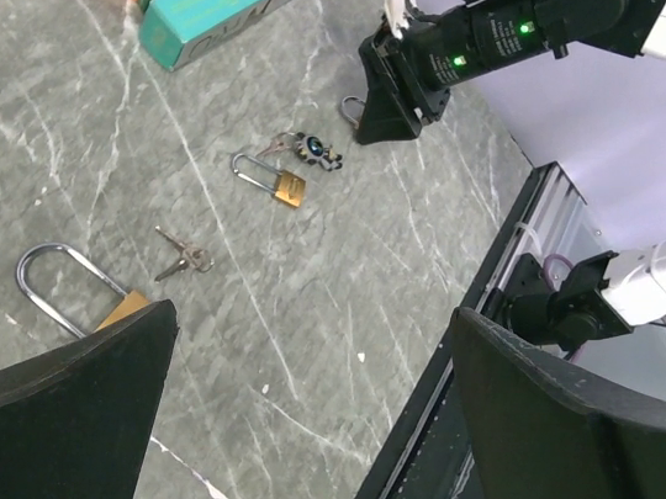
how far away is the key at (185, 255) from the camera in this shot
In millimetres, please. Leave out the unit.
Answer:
394
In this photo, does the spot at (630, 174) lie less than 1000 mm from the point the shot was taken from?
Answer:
yes
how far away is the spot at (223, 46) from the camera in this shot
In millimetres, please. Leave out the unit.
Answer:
463
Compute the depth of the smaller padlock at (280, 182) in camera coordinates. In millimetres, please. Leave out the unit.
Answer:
453
